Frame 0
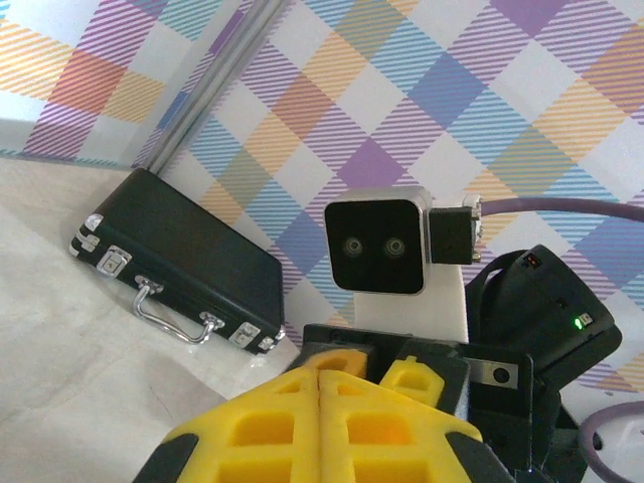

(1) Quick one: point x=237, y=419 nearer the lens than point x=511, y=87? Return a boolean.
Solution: true
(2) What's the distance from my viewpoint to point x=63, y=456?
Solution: 32.0 cm
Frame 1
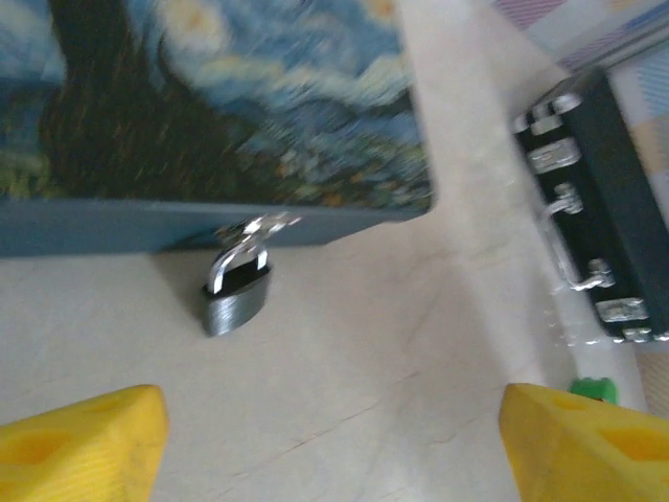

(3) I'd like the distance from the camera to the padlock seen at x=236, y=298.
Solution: 16.6 cm
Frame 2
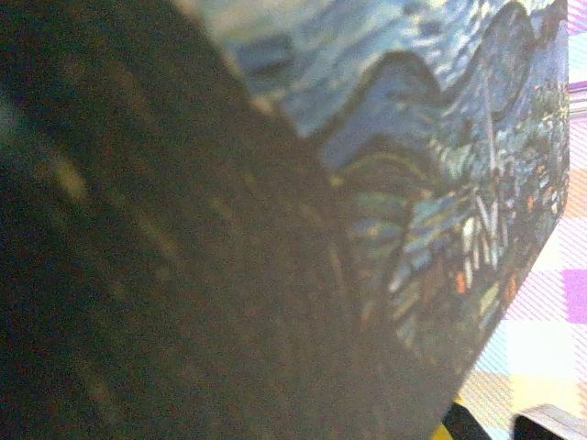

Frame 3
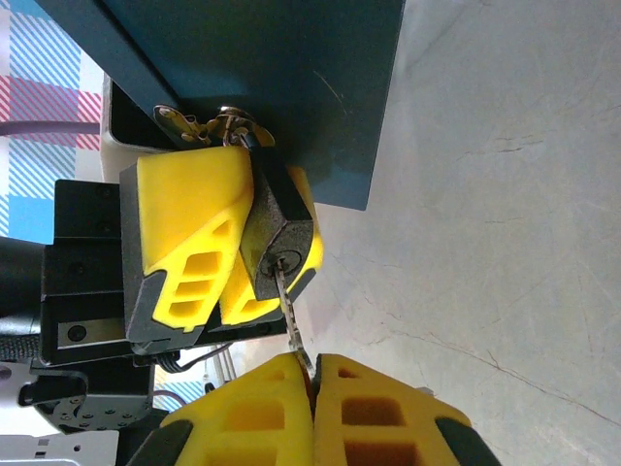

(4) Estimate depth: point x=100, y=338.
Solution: 14.0 cm
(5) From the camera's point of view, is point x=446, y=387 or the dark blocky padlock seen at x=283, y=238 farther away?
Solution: point x=446, y=387
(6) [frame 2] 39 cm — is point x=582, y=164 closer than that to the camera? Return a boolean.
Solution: false
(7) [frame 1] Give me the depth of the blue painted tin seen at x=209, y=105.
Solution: 12.3 cm
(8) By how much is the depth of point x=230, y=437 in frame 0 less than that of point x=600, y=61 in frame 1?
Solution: 59.9 cm
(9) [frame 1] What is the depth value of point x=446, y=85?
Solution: 38.2 cm
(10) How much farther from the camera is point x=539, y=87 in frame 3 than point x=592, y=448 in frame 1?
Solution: 6.9 cm
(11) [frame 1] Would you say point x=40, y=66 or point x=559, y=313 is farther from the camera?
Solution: point x=559, y=313
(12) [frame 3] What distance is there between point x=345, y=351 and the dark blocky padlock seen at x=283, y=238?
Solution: 17.4 cm
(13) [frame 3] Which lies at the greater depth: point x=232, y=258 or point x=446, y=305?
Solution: point x=446, y=305
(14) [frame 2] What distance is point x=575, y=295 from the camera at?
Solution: 58.7 cm
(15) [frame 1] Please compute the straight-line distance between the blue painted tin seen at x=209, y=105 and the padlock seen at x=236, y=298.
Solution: 7.7 cm
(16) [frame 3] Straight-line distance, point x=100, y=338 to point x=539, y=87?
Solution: 18.2 cm
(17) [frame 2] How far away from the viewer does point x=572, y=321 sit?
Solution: 58.0 cm
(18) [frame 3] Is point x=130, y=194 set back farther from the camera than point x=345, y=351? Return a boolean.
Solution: false
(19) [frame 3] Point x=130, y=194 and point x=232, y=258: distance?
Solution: 3.6 cm
